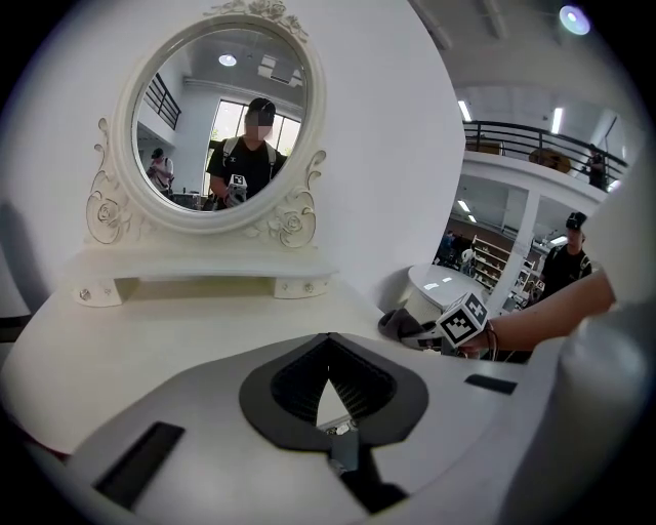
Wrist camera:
Could you figure out which of the spot at pixel <397, 255> and the spot at pixel <281, 311> is farther away? Answer in a sentence. -> Of the spot at pixel <397, 255> and the spot at pixel <281, 311>, the more distant from the viewpoint is the spot at pixel <397, 255>.
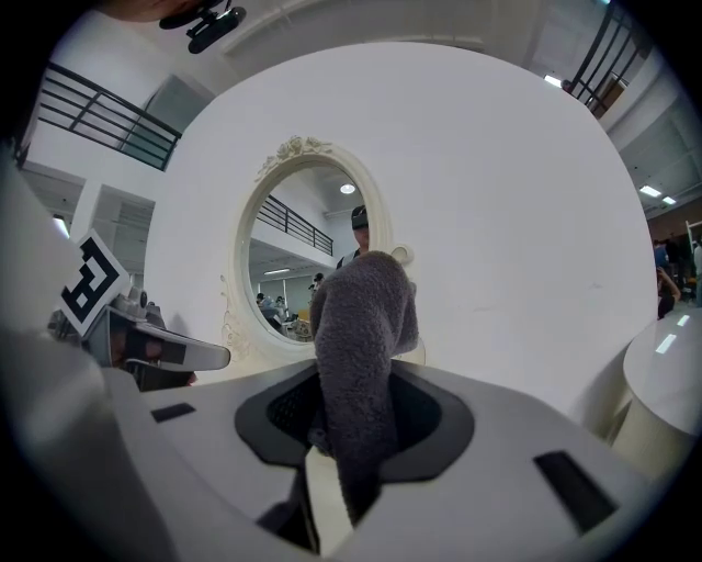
Could you figure out which of the spot at pixel <460, 239> and the spot at pixel <325, 359> is farther away? Answer in a sentence. -> Of the spot at pixel <460, 239> and the spot at pixel <325, 359>, the more distant from the viewpoint is the spot at pixel <460, 239>.
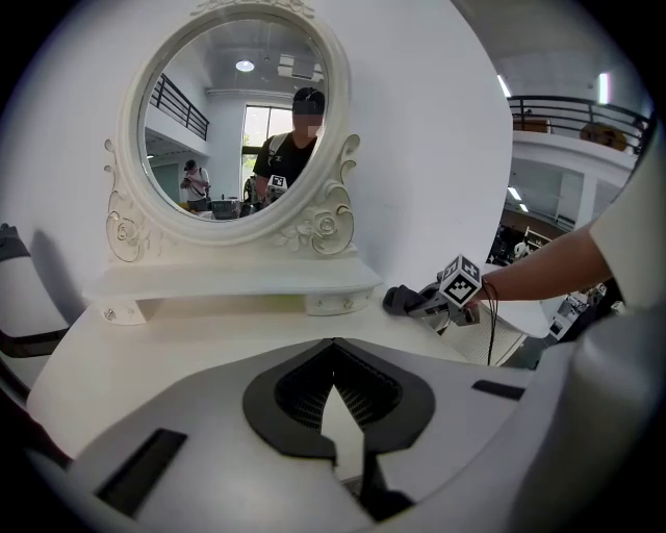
Could you figure out which of the spot at pixel <438, 296> and the spot at pixel <446, 158> is farther away? Answer in a sentence. -> Of the spot at pixel <438, 296> and the spot at pixel <446, 158>, the more distant from the viewpoint is the spot at pixel <446, 158>.
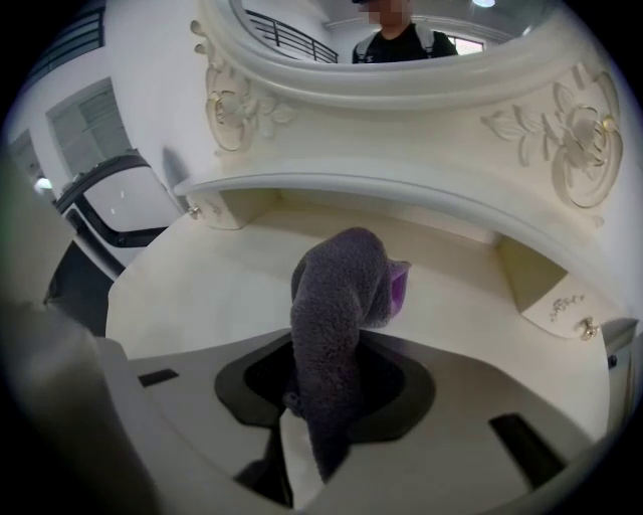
Could you figure out which of the grey-purple cloth @ <338, 292> and the spot at pixel <300, 197> is farther away? Answer in a sentence. -> Of the grey-purple cloth @ <338, 292> and the spot at pixel <300, 197>, the more distant from the viewpoint is the spot at pixel <300, 197>.
